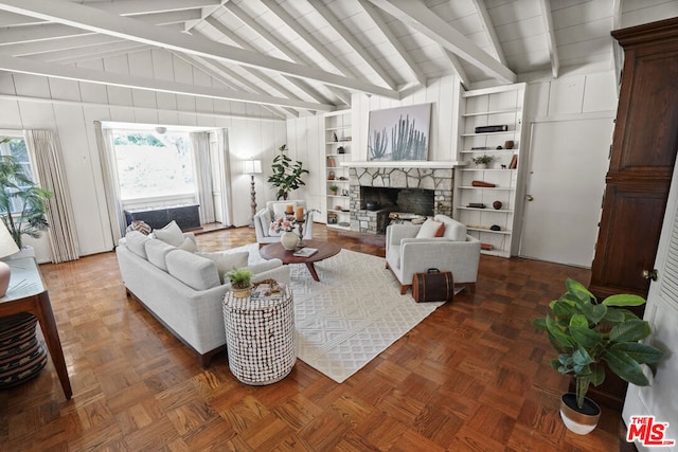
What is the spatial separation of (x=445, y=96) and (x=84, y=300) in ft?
18.6

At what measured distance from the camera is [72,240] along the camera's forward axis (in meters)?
5.23

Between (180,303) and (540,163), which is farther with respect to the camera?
(540,163)

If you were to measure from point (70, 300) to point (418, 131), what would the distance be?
5398mm

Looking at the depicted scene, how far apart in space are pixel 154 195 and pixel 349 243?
4705mm

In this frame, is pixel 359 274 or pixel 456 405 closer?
pixel 456 405

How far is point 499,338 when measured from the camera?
2822 millimetres

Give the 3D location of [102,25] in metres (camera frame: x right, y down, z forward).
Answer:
(-1.93, -1.63, 2.61)

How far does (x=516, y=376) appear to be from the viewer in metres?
2.33

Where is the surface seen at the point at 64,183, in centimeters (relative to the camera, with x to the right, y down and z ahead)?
(-437, -67, 509)

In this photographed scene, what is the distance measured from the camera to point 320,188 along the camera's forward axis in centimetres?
776

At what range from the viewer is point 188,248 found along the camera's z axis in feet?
10.7

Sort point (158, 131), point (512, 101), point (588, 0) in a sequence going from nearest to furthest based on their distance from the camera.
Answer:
1. point (588, 0)
2. point (512, 101)
3. point (158, 131)

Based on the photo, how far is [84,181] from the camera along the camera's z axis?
5.38 meters

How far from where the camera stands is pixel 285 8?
4145mm

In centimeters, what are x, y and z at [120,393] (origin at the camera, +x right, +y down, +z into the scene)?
(-151, 115, 221)

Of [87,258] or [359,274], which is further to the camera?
[87,258]

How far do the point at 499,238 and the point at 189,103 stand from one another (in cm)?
639

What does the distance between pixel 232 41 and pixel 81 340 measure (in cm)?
472

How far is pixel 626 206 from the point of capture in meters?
1.87

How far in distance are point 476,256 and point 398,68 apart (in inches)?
130

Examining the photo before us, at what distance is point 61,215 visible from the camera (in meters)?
5.09

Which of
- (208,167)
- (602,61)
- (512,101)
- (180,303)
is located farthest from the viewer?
(208,167)
